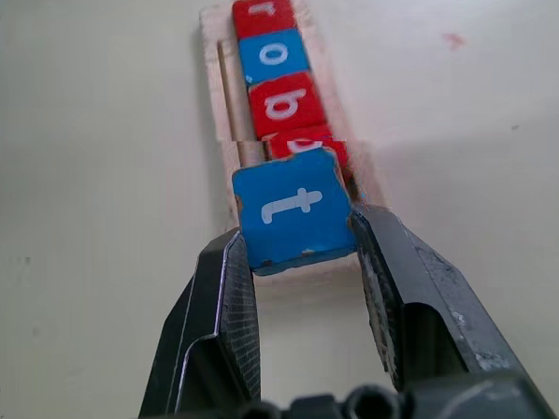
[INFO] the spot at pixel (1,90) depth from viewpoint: 7.1 inches.
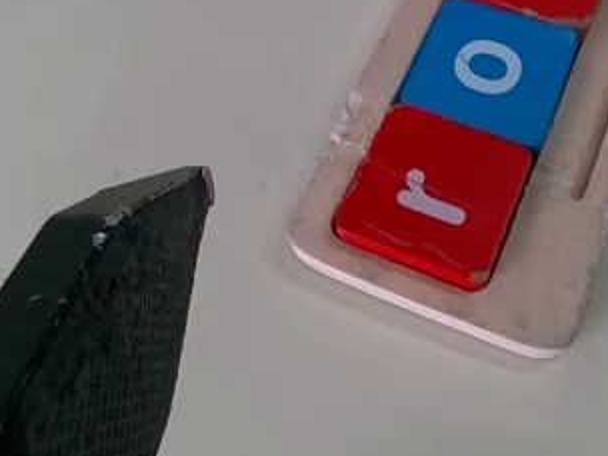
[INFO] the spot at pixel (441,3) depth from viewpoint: 6.6 inches.
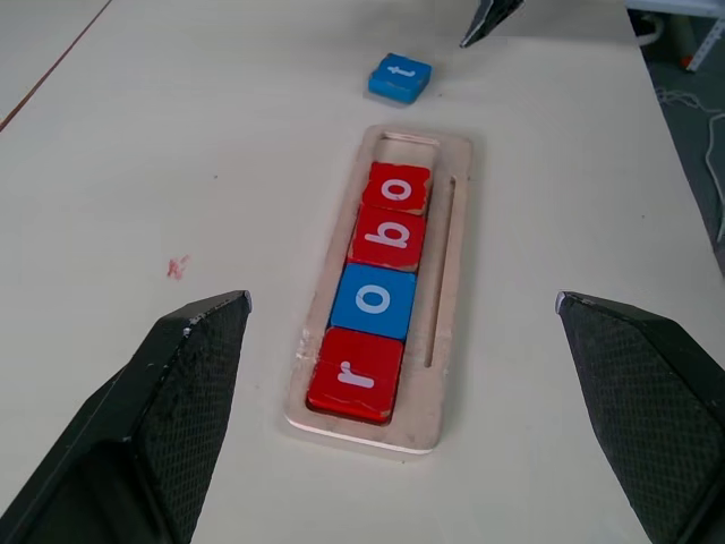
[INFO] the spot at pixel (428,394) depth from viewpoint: 6.5 inches.
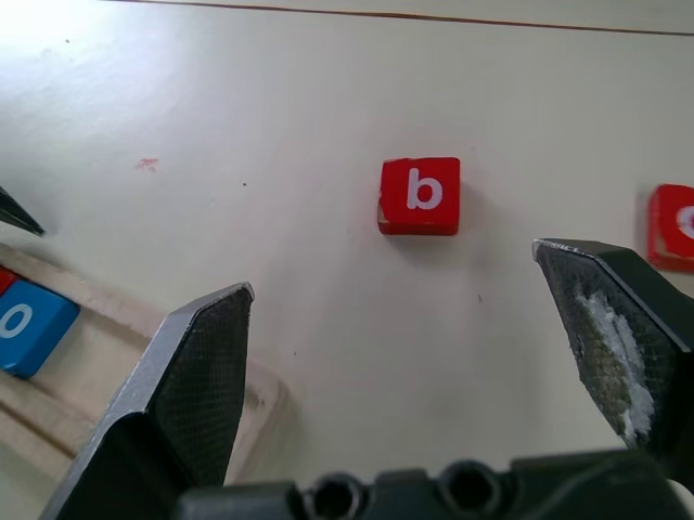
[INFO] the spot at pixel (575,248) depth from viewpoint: 3.3 inches.
